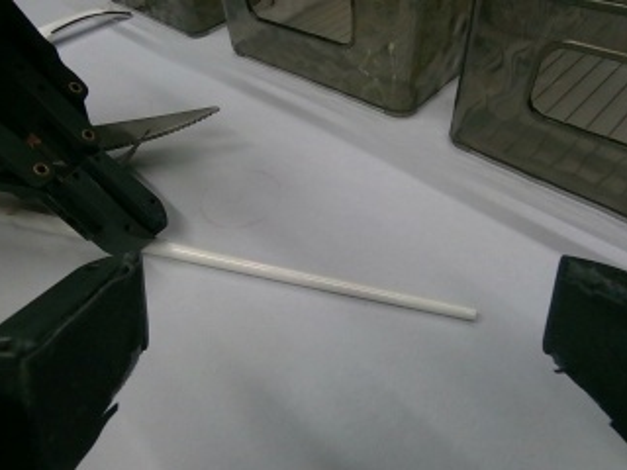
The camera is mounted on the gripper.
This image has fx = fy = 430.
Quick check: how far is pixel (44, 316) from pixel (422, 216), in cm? ~15.4 centimetres
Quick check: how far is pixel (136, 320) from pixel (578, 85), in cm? ~25.7 centimetres
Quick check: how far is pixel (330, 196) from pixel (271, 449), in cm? ~11.1 centimetres
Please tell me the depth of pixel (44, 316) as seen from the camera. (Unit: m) ~0.062 metres
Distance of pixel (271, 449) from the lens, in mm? ~132 millimetres
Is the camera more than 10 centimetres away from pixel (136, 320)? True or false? False
